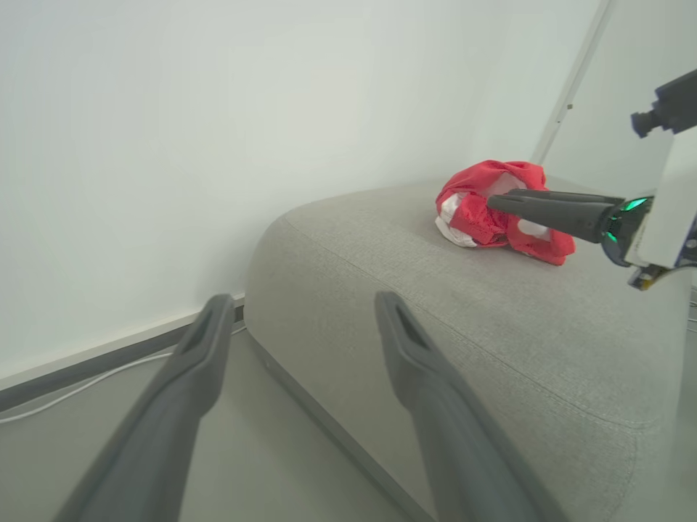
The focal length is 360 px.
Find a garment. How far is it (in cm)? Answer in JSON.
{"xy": [473, 225], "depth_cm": 45.6}
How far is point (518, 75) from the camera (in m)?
1.093
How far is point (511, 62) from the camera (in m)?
1.029
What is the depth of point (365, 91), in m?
0.728
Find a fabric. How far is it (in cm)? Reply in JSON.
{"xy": [560, 341], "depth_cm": 35.7}
